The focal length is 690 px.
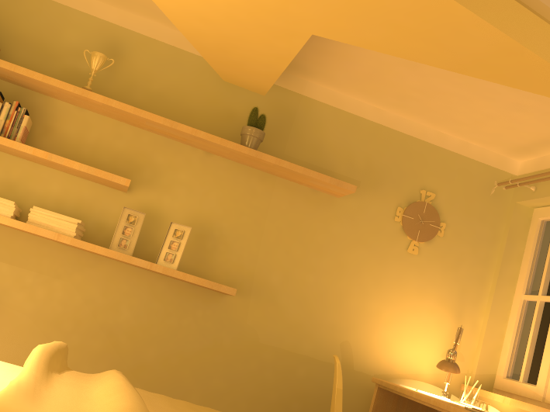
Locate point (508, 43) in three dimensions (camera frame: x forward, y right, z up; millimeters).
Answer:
(2734, 925, 643)

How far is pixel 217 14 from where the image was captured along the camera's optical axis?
128 inches

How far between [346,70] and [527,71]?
4.50 feet

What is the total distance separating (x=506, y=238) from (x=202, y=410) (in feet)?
8.79

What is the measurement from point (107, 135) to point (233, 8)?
1.35 metres

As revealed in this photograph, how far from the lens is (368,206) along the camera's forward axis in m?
4.48

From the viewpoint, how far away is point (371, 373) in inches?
172

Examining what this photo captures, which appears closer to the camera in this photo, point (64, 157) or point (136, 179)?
point (64, 157)

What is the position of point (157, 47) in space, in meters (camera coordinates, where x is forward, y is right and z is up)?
(4.23, -0.72, 0.98)

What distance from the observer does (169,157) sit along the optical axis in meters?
4.18

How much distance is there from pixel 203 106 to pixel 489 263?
7.13 feet

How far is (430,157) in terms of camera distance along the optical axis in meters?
4.63

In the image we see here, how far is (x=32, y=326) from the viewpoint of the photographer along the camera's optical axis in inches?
153

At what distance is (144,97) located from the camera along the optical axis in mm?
4174

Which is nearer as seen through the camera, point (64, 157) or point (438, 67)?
point (438, 67)

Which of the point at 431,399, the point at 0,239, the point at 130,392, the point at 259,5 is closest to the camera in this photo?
the point at 130,392

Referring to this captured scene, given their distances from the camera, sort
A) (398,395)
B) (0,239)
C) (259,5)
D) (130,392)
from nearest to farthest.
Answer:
(130,392) < (259,5) < (0,239) < (398,395)

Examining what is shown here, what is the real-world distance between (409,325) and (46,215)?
2.35 meters

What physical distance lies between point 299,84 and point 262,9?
54.7 inches

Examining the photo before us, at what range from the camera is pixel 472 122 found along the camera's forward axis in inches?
171

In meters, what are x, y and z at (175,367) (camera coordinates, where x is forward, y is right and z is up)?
(4.07, -0.59, -0.95)

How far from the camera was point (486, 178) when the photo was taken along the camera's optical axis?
4.71 metres

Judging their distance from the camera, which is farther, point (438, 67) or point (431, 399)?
point (431, 399)
